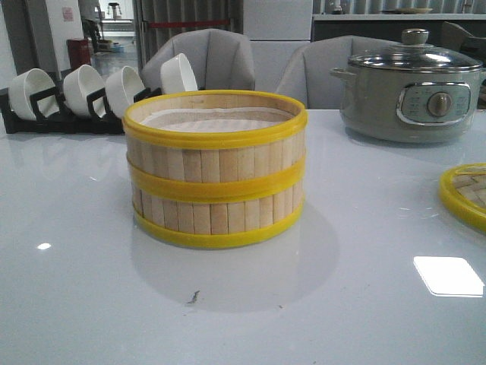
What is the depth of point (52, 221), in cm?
45.9
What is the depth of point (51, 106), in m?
0.852
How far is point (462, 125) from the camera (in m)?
0.663
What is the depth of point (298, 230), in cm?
44.0
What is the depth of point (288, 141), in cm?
39.2
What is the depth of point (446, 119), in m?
0.635
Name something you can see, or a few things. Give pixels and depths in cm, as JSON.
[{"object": "bamboo steamer lid", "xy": [462, 188], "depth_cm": 47.9}, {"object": "glass pot lid", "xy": [415, 52], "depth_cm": 69.7}, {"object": "black dish rack", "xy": [89, 121], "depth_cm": 78.7}, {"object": "grey-green electric pot", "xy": [381, 106], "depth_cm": 66.5}]
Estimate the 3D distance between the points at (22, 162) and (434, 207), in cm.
64.7
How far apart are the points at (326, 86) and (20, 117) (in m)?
0.778
